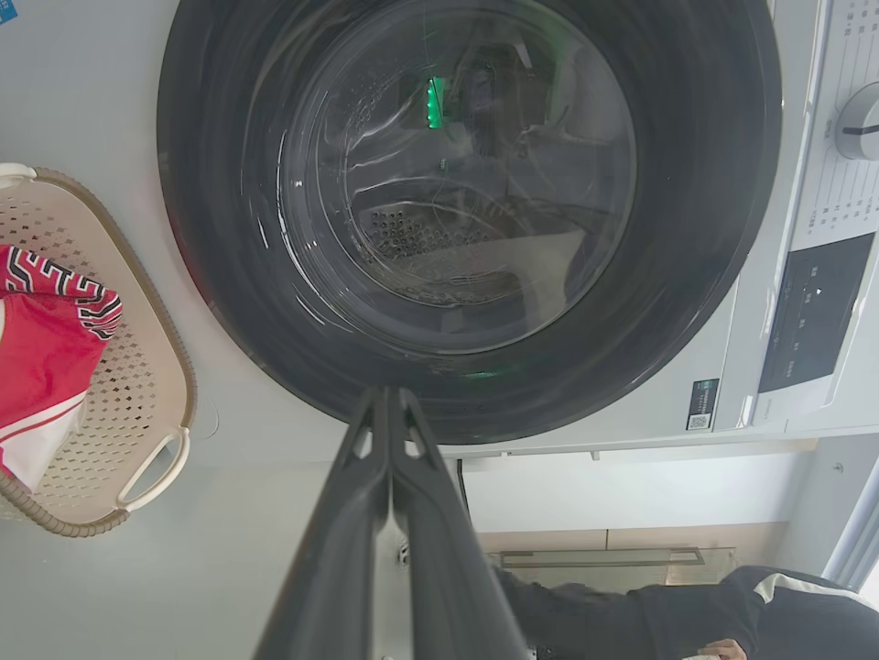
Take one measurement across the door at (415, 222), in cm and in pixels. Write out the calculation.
Real size ≈ 41.9 cm
Opposite edges: (171, 222), (760, 222)
Size in pixels = 760 - 171 = 589 px
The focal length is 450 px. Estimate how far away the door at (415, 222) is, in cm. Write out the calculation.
Depth = focal length × real size / size in pixels = 450 × 41.9 / 589 = 32.0 cm
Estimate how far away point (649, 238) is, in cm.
32.7
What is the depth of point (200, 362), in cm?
45.4
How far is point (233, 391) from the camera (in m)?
0.469
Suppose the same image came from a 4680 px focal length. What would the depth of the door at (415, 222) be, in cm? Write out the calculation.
Depth = focal length × real size / size in pixels = 4680 × 41.9 / 589 = 332.9 cm
